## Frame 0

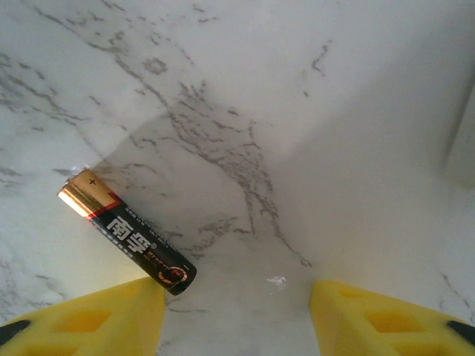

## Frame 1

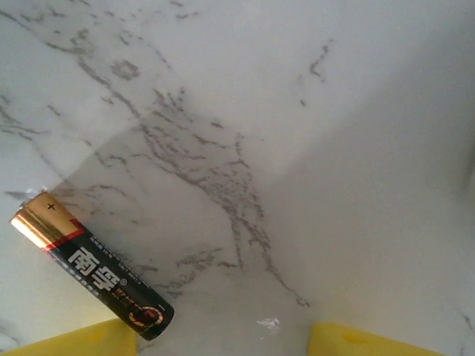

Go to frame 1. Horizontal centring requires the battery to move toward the right.
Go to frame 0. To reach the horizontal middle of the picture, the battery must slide right.
